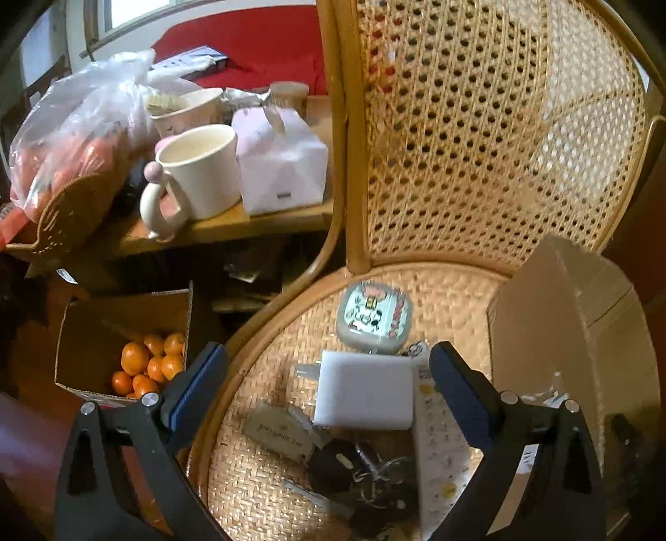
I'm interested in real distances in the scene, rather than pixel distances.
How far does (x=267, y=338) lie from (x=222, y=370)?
0.108 metres

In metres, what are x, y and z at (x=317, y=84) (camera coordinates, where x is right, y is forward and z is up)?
(-0.053, 0.910, 0.827)

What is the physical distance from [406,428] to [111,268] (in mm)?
489

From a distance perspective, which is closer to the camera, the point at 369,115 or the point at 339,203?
the point at 369,115

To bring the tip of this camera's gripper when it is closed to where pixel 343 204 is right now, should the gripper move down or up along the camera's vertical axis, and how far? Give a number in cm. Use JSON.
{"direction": "up", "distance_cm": 9.2}

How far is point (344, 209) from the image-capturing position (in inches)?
8.53

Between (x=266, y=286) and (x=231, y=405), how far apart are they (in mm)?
310

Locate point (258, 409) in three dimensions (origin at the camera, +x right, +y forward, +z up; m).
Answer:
(-0.052, 0.165, -0.101)

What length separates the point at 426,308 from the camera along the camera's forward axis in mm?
231

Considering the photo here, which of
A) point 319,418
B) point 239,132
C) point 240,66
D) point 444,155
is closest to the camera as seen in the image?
point 319,418

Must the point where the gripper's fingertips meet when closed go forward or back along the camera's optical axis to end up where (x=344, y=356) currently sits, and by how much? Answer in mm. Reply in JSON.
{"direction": "forward", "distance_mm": 35}

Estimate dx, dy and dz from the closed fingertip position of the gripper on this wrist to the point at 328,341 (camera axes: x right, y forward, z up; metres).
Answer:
(-0.001, 0.076, -0.022)

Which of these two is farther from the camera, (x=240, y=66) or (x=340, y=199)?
(x=240, y=66)

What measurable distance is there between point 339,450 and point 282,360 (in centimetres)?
8.5

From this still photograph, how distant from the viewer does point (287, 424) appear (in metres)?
0.157

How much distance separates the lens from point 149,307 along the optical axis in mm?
395

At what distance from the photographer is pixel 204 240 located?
28.7cm

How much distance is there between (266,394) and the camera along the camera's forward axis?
0.579ft

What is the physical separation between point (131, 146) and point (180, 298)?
1.129 ft

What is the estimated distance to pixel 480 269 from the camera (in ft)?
0.887

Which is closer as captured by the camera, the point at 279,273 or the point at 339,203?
the point at 339,203

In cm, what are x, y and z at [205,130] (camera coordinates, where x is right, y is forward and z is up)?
(-15.7, 26.2, 18.0)

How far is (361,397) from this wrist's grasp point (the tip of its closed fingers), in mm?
52

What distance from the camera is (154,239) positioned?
22.9 centimetres

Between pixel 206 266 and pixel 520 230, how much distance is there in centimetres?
50.8

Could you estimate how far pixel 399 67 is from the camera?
135 mm

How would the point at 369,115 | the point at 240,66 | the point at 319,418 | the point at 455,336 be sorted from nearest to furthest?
the point at 319,418, the point at 369,115, the point at 455,336, the point at 240,66
